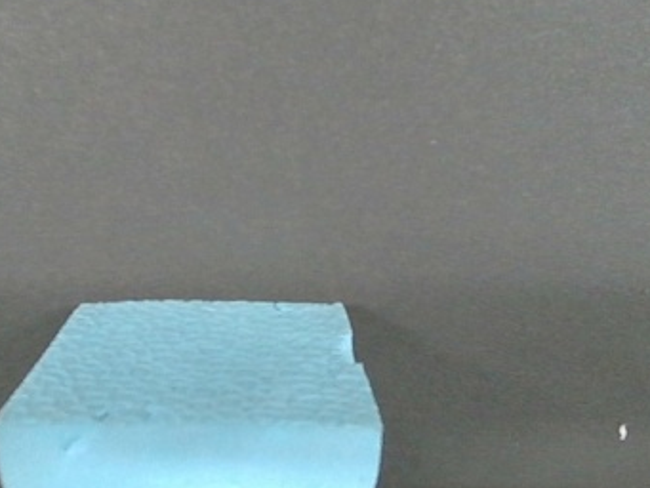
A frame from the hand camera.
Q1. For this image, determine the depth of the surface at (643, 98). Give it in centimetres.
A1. It's about 17.1 centimetres away.

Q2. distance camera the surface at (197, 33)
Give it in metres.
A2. Roughly 0.162 metres.

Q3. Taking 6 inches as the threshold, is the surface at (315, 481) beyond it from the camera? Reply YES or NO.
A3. NO

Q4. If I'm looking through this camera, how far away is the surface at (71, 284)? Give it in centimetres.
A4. I'd say 16.7 centimetres.

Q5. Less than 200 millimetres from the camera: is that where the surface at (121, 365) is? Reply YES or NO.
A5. YES

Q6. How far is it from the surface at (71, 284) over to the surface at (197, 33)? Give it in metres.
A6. Looks like 0.064 metres.

